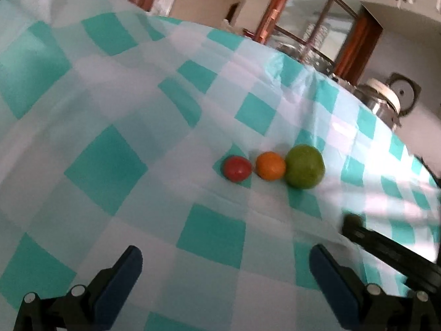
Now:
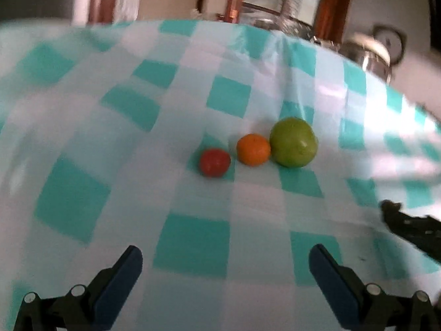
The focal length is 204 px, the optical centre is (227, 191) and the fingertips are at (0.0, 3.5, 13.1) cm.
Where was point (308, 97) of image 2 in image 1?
[323, 130]
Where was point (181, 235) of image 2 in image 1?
[203, 226]
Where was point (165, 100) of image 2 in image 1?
[201, 103]
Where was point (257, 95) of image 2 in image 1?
[279, 119]
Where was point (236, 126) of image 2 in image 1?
[257, 142]
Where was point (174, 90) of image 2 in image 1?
[210, 96]
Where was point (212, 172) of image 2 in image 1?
[234, 178]
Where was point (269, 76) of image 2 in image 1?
[294, 104]
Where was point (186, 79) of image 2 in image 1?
[222, 88]
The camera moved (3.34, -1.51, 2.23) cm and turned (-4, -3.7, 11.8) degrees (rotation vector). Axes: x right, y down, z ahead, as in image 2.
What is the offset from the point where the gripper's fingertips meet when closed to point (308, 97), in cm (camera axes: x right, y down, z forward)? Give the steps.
Match in image 1: (323, 130)
Lens distortion: large, but it has little effect on this depth
With the camera's turn undone = (323, 130) rotated by (4, 3.7, -11.8) degrees = (325, 91)
Shift in x = 325 − 308 = 17 px
Pixels from centre = 325 − 227 = 98 px
Depth = (focal length × move right − pixels from centre × move ahead) / shift = (204 × 3.34 − 98 × 2.23) / 17 = (681.36 − 218.54) / 17 = 462.82 / 17 = 27.2 cm
Right of the camera ≈ 12.5 cm
Down from the camera ≈ -14.4 cm
From the fingertips = (right, down, depth) − fingertips = (12.5, -14.4, 27.2) − (0.0, 3.5, 13.1) = (12.5, -17.9, 14.1) cm
Would closing now pinch that exact spot? no
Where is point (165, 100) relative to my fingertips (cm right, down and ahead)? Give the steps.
Match in image 1: (201, 103)
Lens distortion: too large to triangulate
Depth by eye ≈ 21.5 cm
Right of the camera ≈ -7.3 cm
Down from the camera ≈ -10.6 cm
From the fingertips = (right, down, depth) − fingertips = (-7.3, -10.6, 21.5) − (0.0, 3.5, 13.1) = (-7.3, -14.1, 8.4) cm
Would closing now pinch that exact spot? no
